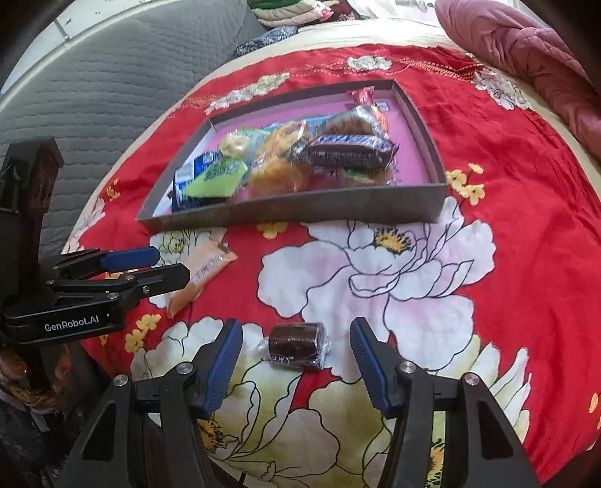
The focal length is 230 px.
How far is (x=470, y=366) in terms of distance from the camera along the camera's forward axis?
88 mm

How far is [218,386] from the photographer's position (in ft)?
0.251

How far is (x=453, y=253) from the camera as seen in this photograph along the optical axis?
0.410 feet

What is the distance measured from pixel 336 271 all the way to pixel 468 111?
28.6 cm

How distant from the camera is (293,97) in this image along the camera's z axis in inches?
10.76

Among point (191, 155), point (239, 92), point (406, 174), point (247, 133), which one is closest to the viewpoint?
point (406, 174)

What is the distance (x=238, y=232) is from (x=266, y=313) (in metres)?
0.078

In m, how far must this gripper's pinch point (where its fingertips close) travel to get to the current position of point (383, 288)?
0.056

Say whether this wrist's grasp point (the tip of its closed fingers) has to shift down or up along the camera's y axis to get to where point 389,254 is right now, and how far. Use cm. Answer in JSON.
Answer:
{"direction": "up", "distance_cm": 4.2}

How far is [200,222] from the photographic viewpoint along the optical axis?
196 mm

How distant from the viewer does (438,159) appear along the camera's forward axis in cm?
13.1

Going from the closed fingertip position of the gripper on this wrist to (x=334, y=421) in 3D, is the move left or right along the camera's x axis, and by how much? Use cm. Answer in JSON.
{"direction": "right", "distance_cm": 1.8}

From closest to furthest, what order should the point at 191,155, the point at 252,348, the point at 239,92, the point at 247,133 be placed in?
1. the point at 252,348
2. the point at 247,133
3. the point at 191,155
4. the point at 239,92

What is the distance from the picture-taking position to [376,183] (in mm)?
145

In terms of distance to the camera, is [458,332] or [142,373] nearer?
[458,332]

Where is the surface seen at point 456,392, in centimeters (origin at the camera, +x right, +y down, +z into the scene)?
(5.9, 4.8, 6.0)

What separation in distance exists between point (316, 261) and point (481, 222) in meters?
0.126

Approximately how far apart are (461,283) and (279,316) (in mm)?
118

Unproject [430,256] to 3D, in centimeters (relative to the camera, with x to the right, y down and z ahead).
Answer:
(8.6, -0.4, 13.3)

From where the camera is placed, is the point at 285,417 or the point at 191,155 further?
the point at 191,155

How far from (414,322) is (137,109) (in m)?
0.958

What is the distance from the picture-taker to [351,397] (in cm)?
10.6

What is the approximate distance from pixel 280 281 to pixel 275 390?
7.3 cm

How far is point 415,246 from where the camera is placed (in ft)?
0.464

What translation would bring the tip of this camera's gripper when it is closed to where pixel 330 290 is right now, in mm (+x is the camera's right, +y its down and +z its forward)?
(20, -19, 17)

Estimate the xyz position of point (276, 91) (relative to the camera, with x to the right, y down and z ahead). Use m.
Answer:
(-0.039, -0.313, 0.336)

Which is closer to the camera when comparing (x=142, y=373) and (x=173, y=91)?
(x=142, y=373)
